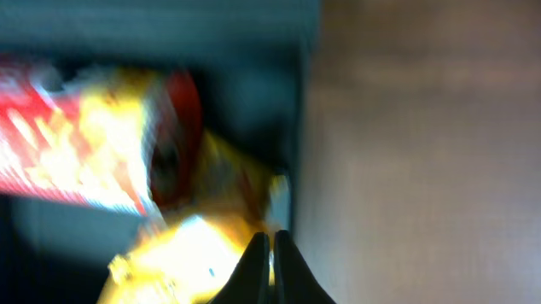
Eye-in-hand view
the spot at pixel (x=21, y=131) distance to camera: 11 centimetres
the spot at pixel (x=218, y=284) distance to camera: 11 centimetres
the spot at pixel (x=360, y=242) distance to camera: 18 centimetres
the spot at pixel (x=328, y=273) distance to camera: 18 centimetres
